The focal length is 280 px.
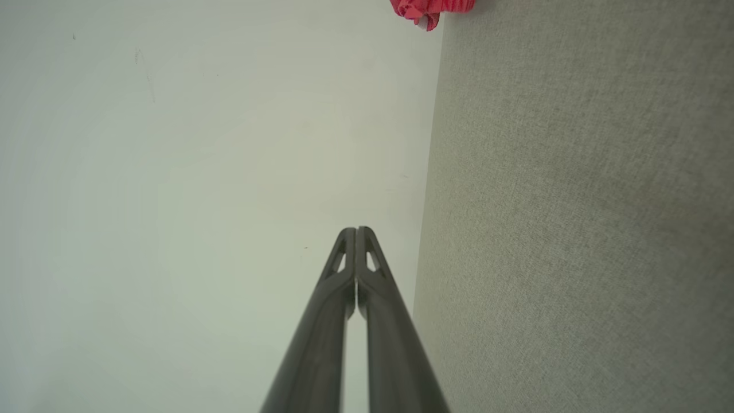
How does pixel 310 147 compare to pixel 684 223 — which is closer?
pixel 684 223

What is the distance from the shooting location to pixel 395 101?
0.561m

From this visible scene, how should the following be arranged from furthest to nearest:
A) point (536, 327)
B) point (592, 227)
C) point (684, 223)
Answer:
point (536, 327), point (592, 227), point (684, 223)

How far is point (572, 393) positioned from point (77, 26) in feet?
2.563

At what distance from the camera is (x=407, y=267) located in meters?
0.721

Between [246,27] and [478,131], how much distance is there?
1.519 feet

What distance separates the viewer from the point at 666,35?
10.5 cm

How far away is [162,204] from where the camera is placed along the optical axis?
561 mm

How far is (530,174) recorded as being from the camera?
0.187 metres

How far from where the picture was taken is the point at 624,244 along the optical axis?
128 millimetres

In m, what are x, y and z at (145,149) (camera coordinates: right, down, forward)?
(-0.417, -0.150, 0.520)

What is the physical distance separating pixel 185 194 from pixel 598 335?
0.650 meters

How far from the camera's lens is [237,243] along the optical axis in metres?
0.605

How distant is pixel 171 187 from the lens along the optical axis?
55.1 centimetres

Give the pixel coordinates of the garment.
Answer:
(432, 8)

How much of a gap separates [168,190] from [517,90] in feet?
2.019

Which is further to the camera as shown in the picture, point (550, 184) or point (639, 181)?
point (550, 184)

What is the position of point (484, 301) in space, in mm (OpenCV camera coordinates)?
(103, 64, 249)
